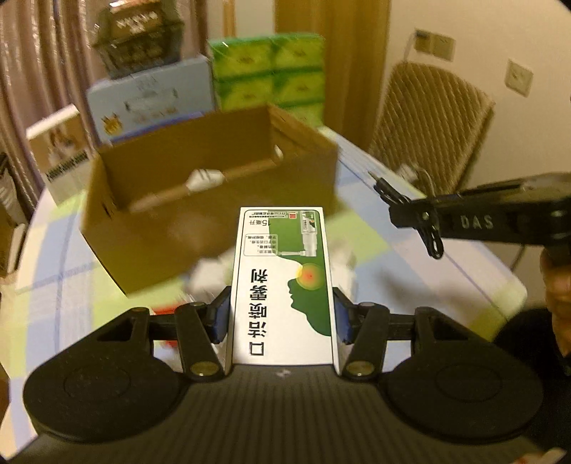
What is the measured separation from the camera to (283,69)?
1.759 feet

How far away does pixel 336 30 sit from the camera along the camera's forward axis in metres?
0.729

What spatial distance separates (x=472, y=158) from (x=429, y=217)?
79.3cm

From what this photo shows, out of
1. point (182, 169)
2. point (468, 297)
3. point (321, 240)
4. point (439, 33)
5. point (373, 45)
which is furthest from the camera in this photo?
point (373, 45)

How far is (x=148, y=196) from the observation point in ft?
1.512

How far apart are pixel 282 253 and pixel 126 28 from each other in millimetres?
542

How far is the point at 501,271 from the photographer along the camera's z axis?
336 mm

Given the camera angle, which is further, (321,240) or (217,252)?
(217,252)

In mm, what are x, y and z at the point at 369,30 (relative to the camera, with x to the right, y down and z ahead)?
(325, -755, 773)

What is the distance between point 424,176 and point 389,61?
505mm

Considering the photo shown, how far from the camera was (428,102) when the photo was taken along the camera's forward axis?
75.5cm

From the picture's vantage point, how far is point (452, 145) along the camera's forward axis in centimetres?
73.2

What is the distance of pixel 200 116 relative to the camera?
42.2 cm

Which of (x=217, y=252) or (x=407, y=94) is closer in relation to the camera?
(x=217, y=252)

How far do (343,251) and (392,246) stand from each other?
8.5 cm

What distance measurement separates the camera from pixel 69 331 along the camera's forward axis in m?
0.262

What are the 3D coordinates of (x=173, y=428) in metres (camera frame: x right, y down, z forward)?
(-0.022, 0.040, 0.038)

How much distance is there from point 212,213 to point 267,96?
39.6 centimetres

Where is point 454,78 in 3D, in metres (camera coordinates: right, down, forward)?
(0.553, -0.486, 0.630)

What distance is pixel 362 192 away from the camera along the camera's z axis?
1.603 feet

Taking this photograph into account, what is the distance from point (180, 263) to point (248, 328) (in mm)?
253

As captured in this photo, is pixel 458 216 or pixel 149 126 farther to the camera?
pixel 149 126

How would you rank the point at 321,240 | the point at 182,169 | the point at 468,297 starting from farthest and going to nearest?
the point at 182,169 → the point at 468,297 → the point at 321,240
